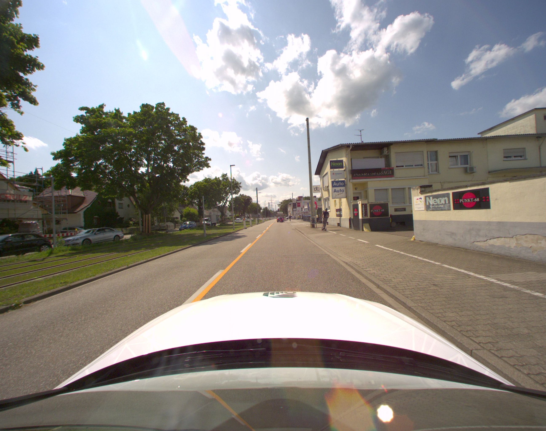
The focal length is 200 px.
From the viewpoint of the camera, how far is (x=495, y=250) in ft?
18.7

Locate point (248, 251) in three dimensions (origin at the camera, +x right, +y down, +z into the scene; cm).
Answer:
(-122, 159, 885)

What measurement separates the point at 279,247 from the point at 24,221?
31.8 metres

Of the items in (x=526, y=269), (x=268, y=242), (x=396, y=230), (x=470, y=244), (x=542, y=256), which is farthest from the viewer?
(x=396, y=230)

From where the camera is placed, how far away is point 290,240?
1262 centimetres

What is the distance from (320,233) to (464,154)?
15711 millimetres

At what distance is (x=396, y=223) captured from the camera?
1781 centimetres

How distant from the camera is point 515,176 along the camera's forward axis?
16.6 ft

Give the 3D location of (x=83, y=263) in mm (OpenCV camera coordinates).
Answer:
(-8112, 2018, 8553)

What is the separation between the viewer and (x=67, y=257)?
1027 cm

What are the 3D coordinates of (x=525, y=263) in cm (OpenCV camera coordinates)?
(572, 112, 470)

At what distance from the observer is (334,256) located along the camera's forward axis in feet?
24.2

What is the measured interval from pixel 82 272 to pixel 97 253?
623 cm

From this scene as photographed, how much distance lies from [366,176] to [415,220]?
9.39 m

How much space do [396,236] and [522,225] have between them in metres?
5.71

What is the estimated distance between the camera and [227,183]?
52.3m

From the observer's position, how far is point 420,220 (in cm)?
861

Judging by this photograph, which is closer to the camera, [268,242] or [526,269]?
[526,269]

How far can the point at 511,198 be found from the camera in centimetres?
523

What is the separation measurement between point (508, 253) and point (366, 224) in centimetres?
944

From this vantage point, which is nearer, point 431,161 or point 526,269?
point 526,269

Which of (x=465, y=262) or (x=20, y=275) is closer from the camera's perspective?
(x=465, y=262)

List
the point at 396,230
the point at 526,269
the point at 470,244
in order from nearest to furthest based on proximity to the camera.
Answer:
the point at 526,269 → the point at 470,244 → the point at 396,230
